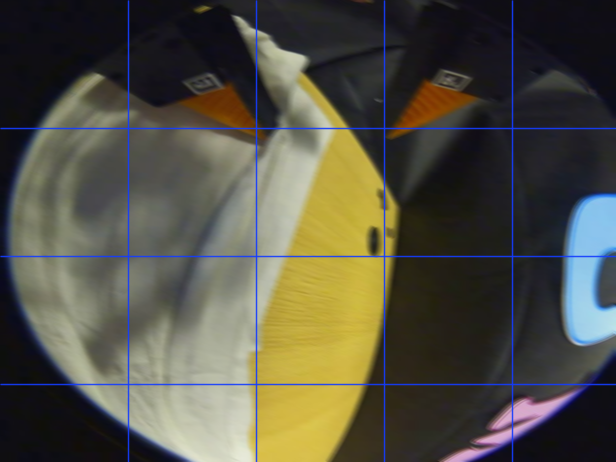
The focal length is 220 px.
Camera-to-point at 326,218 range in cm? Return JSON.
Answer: {"value_cm": 24.9}
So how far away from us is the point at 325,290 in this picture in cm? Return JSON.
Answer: {"value_cm": 25.1}
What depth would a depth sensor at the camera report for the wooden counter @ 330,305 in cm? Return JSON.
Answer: {"value_cm": 26.1}
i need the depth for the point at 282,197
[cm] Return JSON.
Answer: {"value_cm": 18.3}
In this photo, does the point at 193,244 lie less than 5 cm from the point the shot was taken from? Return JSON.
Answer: {"value": false}
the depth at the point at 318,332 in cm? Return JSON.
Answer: {"value_cm": 24.1}
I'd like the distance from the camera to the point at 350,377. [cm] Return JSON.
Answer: {"value_cm": 32.3}
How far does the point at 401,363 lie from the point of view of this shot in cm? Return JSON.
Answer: {"value_cm": 32.7}
